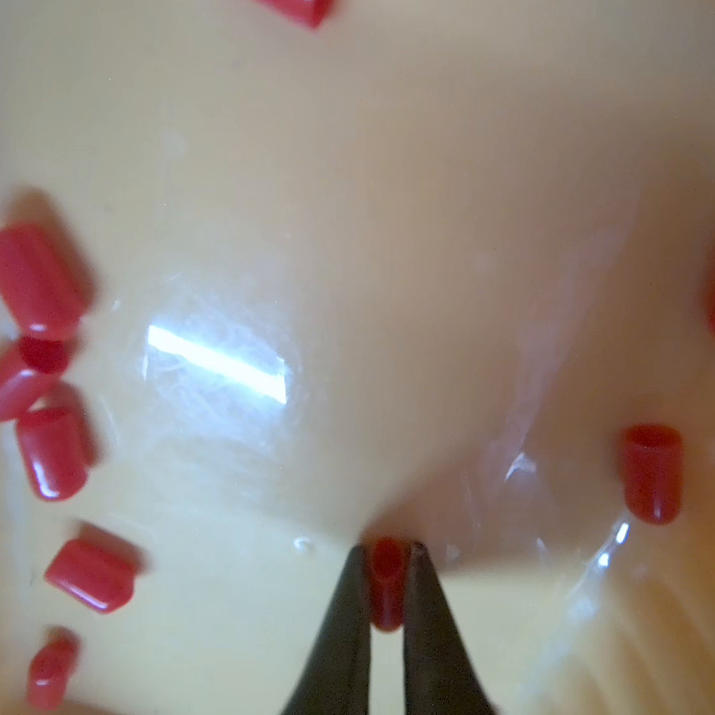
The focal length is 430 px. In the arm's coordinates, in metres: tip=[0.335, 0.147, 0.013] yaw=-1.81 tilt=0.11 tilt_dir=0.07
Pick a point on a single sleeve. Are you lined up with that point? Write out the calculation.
Single sleeve: pixel (386, 607)
Where the gripper would land: (387, 571)
Offset right in the image: about 0.000 m
Offset up in the image: about 0.000 m
Image right, in the arm's axes = (cos(yaw), sin(yaw)) = (cos(-1.81), sin(-1.81)) = (-0.237, -0.972)
Image up, in the arm's axes = (-sin(yaw), cos(yaw)) = (0.972, -0.237)
Move = offset right * image right + offset up * image up = 0.000 * (-0.237, -0.972) + 0.000 * (0.972, -0.237) = (0.000, 0.000) m
Goal = tip + move = (0.335, 0.147) + (0.000, 0.000) = (0.335, 0.147) m
Length of the move = sqrt(0.000^2 + 0.000^2) = 0.000 m
Lined up (within 0.02 m)? 0.000 < 0.02, so yes
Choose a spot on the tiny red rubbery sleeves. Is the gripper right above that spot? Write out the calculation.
Tiny red rubbery sleeves: pixel (51, 452)
Where the gripper would land: (387, 571)
Offset right in the image: about -0.064 m
Offset up in the image: about 0.031 m
Image right, in the arm's axes = (cos(yaw), sin(yaw)) = (cos(-1.81), sin(-1.81)) = (-0.237, -0.972)
Image up, in the arm's axes = (-sin(yaw), cos(yaw)) = (0.972, -0.237)
Move = offset right * image right + offset up * image up = -0.064 * (-0.237, -0.972) + 0.031 * (0.972, -0.237) = (0.045, 0.055) m
Goal = tip + move = (0.335, 0.147) + (0.045, 0.055) = (0.380, 0.202) m
Length of the move = sqrt(0.045^2 + 0.055^2) = 0.071 m
Lined up (within 0.02 m)? 0.071 >= 0.02, so no
